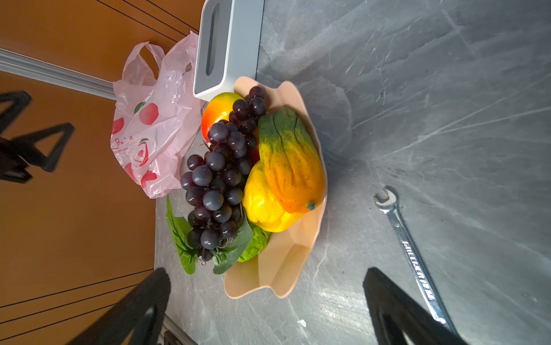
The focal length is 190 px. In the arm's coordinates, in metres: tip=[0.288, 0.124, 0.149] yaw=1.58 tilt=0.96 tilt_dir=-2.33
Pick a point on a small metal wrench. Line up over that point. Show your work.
Small metal wrench: pixel (387, 206)
Going straight down, the gripper lands at: (371, 239)
Offset right in the picture ~ 0.016 m
Offset up in the picture ~ 0.030 m
Picture right, in the arm's axes = (cos(yaw), sin(yaw)) = (cos(1.58), sin(1.58)) = (-0.009, 1.000)
Picture up, in the arm's axes = (-sin(yaw), cos(yaw)) = (-1.000, -0.009)
Move = offset right * picture right + offset up * picture up = 0.016 * (-0.009, 1.000) + 0.030 * (-1.000, -0.009) = (-0.030, 0.016) m
Target = tip + move = (0.288, 0.124) + (-0.030, 0.016) = (0.258, 0.140) m
Length of the move = sqrt((-0.030)**2 + 0.016**2) = 0.034 m
Lined up before the move (within 0.02 m)? 0.034 >= 0.02, so no
